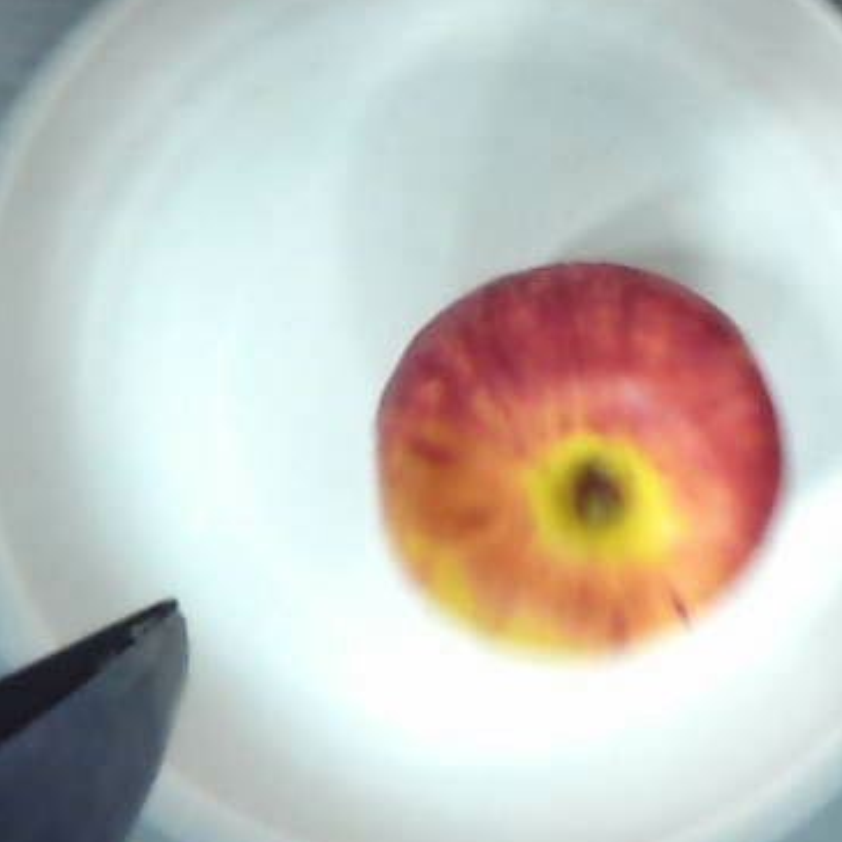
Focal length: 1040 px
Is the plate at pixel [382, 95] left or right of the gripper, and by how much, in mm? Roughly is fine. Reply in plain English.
37 millimeters left, more or less.
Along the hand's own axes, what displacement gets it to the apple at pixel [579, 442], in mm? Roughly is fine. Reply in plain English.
2 millimeters right, 15 millimeters up and 28 millimeters forward, relative to the hand.
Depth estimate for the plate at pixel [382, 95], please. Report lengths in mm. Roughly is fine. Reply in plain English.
About 209 millimeters from the camera.
